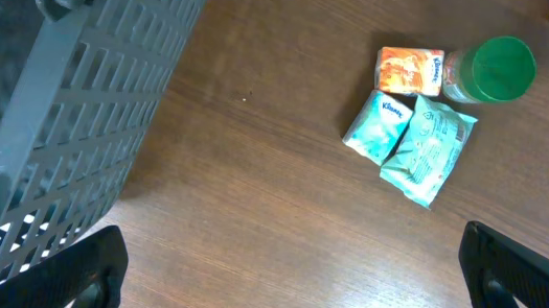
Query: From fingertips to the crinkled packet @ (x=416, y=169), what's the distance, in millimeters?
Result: Roughly 320 mm.
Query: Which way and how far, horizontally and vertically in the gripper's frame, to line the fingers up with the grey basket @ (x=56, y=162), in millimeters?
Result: It's 151 mm left and 44 mm down in the gripper's frame.
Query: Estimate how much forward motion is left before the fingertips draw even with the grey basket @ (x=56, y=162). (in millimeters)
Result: 110 mm.
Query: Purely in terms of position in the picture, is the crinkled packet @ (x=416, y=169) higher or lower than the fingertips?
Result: In the picture, the crinkled packet @ (x=416, y=169) appears higher than the fingertips.
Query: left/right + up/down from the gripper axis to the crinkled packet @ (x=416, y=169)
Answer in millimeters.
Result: You'd move 136 mm right and 144 mm down.
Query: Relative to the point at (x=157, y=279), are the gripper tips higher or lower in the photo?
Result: The gripper tips are higher in the photo.
